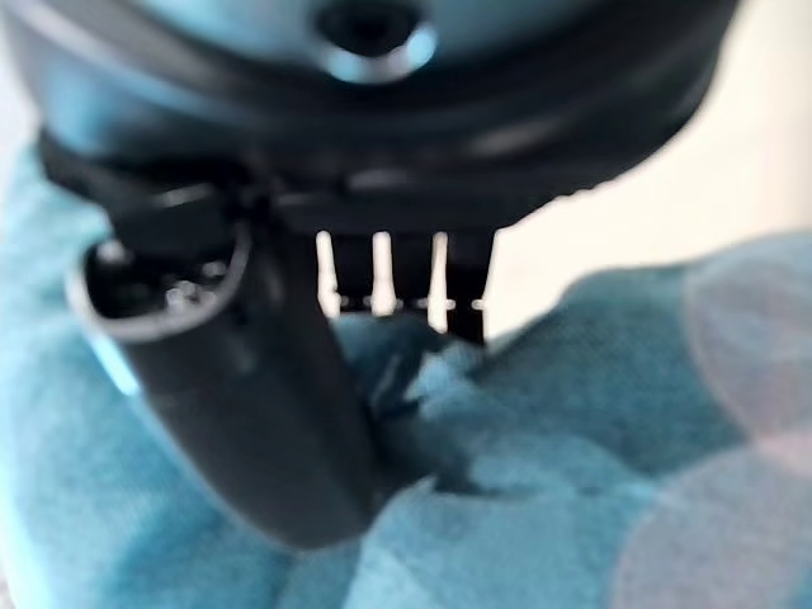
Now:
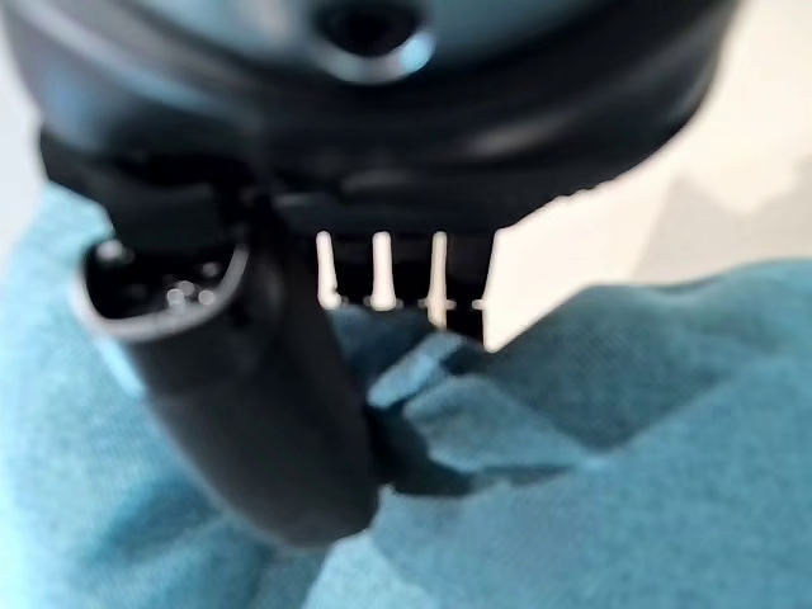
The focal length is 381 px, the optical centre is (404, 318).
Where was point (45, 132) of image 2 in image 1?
on the gripper
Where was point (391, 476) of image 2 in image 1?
moved
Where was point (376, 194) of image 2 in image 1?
on the gripper
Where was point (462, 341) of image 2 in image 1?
on the gripper
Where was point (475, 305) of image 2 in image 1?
on the gripper
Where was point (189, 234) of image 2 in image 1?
on the gripper
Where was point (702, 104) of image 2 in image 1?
on the gripper
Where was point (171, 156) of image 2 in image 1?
on the gripper
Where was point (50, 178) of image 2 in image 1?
on the gripper
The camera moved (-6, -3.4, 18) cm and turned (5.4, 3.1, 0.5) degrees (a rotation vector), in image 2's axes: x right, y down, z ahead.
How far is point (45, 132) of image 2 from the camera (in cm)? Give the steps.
Match in image 1: it moves with the camera, so can't triangulate
Depth ≈ 5.4 cm
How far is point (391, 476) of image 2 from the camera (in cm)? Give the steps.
Match in image 1: it moved, so can't triangulate
Depth ≈ 11.1 cm
